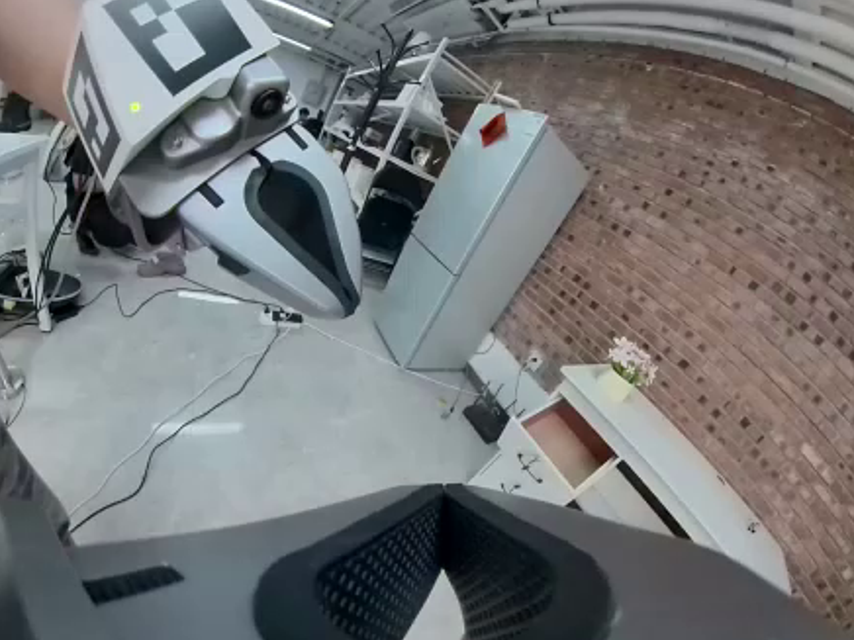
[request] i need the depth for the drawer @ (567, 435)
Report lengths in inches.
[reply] 42.3 inches
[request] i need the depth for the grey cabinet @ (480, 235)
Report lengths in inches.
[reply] 54.5 inches
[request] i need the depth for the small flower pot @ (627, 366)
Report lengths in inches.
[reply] 36.8 inches
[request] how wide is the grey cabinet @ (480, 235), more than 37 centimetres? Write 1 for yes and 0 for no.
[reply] 1
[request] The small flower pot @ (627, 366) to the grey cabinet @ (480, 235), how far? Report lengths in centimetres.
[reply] 87.9 centimetres
